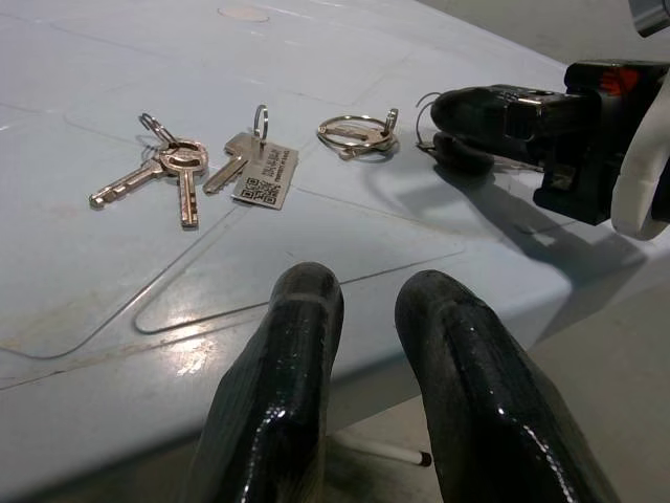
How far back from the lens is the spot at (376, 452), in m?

0.832 metres

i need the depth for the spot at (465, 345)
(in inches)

2.7 inches

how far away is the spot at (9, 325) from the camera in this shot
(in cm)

11.0 centimetres

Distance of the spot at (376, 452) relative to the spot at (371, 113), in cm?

74.5 centimetres

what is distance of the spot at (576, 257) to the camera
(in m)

0.193 metres

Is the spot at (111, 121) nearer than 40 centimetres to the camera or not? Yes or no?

Yes

